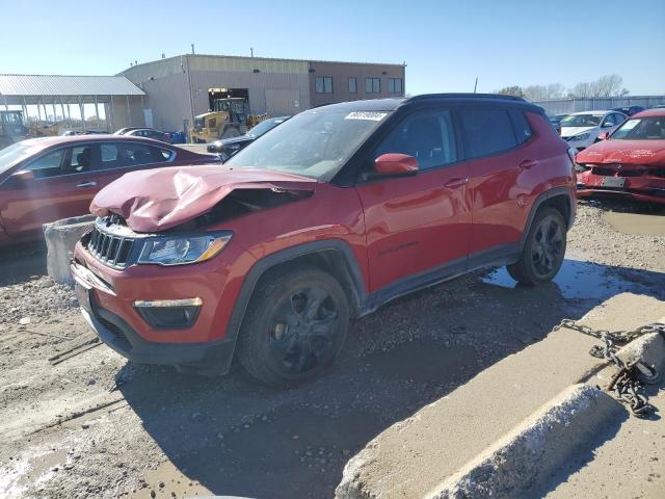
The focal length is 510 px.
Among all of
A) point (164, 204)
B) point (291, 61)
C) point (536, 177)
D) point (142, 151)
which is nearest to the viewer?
point (164, 204)

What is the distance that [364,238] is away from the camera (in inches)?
138

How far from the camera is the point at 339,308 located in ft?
11.4

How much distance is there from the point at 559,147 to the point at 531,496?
13.1 ft

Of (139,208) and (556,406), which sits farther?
(139,208)

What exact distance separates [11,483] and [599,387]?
3243 millimetres

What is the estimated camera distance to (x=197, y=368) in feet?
10.1

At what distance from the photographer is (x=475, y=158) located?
4.40 m

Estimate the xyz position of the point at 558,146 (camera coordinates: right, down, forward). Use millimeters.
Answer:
(2304, -1054, 5227)

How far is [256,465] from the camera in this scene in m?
2.73

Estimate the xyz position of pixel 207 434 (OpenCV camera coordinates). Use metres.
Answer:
(-0.74, 1.09, 3.02)

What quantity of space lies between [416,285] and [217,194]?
5.75 ft

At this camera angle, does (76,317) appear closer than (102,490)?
No

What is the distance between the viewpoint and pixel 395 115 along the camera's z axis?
389cm

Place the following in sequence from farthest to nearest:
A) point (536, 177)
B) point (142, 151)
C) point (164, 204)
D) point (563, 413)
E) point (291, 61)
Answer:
1. point (291, 61)
2. point (142, 151)
3. point (536, 177)
4. point (164, 204)
5. point (563, 413)

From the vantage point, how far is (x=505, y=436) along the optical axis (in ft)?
7.88

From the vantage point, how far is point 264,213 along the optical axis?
309 cm

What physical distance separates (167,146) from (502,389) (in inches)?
264

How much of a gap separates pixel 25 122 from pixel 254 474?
46522mm

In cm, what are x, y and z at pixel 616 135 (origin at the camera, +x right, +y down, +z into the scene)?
(536, -215, 967)

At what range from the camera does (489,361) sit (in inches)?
150

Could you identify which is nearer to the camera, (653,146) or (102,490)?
(102,490)

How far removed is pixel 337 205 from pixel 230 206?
71 centimetres
